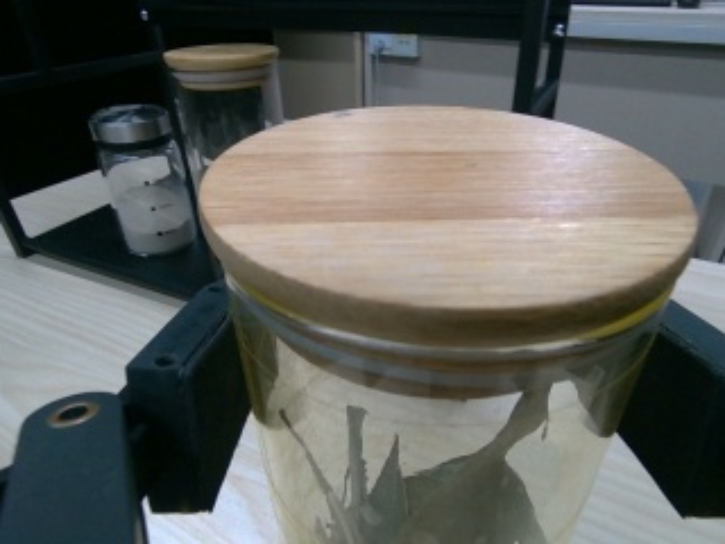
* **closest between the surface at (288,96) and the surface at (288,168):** surface at (288,168)
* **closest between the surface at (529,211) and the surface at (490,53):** surface at (529,211)
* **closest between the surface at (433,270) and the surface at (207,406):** surface at (433,270)
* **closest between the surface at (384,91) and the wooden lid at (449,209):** wooden lid at (449,209)
